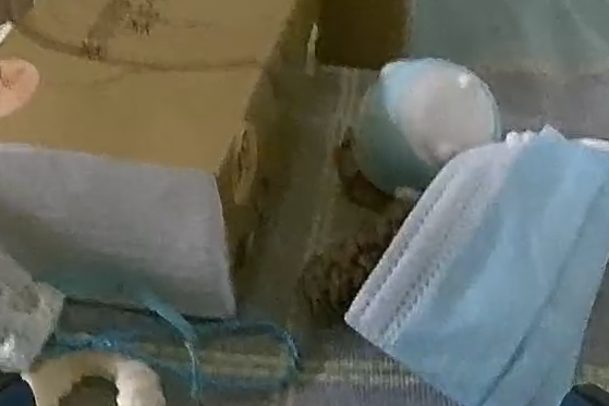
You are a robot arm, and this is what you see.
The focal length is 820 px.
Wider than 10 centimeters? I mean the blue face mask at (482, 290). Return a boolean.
False
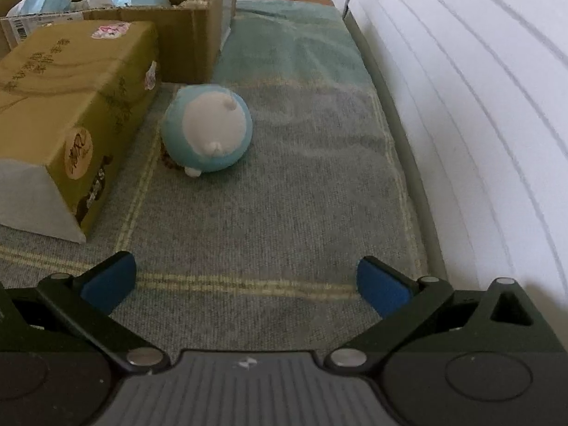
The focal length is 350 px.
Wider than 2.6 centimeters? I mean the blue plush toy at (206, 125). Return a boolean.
True
